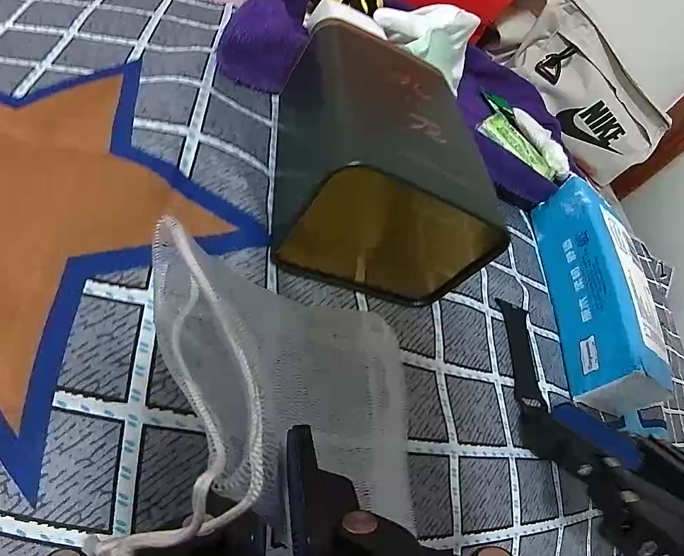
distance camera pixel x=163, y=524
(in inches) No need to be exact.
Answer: Close to 4 in.
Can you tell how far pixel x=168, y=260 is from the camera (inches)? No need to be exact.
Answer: The depth is 5 in.
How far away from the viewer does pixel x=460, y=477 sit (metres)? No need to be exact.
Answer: Roughly 0.17 m.
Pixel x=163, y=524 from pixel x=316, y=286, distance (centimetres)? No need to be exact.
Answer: About 11 cm.
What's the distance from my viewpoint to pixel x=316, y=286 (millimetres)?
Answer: Its depth is about 174 mm.
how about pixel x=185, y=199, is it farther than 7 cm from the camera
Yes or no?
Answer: yes
